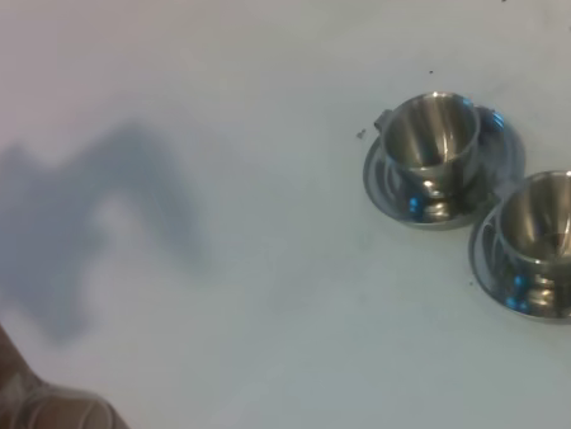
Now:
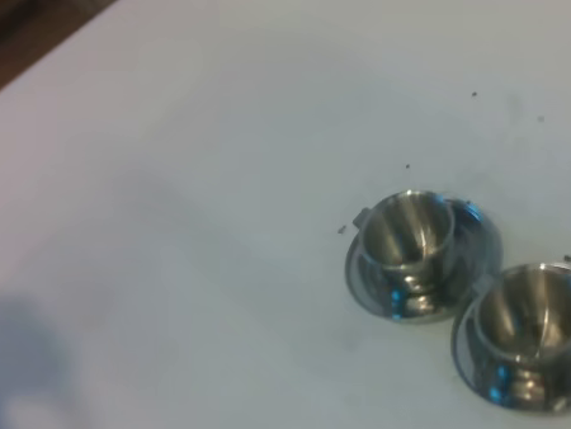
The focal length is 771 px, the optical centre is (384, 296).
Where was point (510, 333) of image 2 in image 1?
[531, 239]
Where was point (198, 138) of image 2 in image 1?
[216, 36]
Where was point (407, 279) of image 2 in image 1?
[427, 184]
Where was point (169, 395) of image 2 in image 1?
[182, 290]
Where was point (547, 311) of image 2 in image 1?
[569, 221]
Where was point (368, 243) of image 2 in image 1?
[389, 143]
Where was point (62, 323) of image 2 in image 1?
[74, 215]
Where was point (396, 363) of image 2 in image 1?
[412, 268]
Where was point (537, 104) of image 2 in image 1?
[568, 13]
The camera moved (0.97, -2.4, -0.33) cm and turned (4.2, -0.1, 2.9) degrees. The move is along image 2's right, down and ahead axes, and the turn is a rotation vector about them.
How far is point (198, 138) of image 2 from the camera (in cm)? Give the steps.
Match in image 1: (216, 36)
Lens distortion: small
Without the rotation = (216, 36) rotated by (-4.2, 0.1, -2.9) degrees = (210, 106)
Disparity in y = 106 − 138 = -32 px
Pixels from centre = 106 − 296 = -190 px
Depth = (focal length × move down − pixels from centre × move ahead) ÷ disparity = (771 × (-2.4) − (-190) × (-0.33)) ÷ (-32) = (-1850.4 − 62.7) ÷ (-32) = -1913.1 ÷ (-32) = 59.8 cm
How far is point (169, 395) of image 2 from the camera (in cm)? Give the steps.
Match in image 1: (182, 290)
Lens distortion: small
Without the rotation = (182, 290) rotated by (-4.2, 0.1, -2.9) degrees = (184, 357)
Disparity in y = 357 − 395 = -38 px
Pixels from centre = 357 − 296 = 61 px
Depth = (focal length × move down − pixels from centre × move ahead) ÷ disparity = (771 × (-2.4) − 61 × (-0.33)) ÷ (-38) = (-1850.4 − (-20.13)) ÷ (-38) = -1830.27 ÷ (-38) = 48.2 cm
